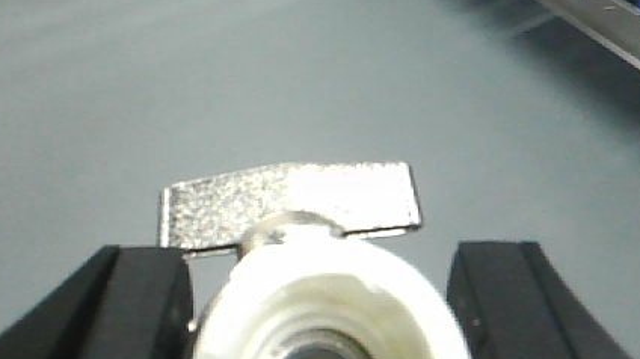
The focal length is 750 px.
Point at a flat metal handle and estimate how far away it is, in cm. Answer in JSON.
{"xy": [290, 199], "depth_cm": 18.4}
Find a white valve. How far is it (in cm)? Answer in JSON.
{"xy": [322, 312], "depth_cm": 11.4}
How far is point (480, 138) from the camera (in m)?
1.69
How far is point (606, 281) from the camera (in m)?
1.39
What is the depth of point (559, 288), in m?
0.11
